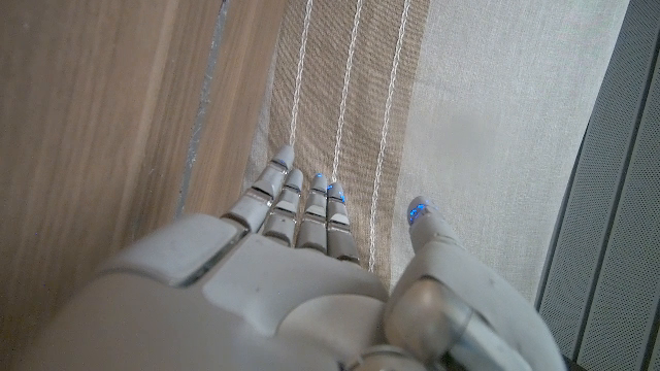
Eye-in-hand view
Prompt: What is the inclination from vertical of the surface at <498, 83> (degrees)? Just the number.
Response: 0

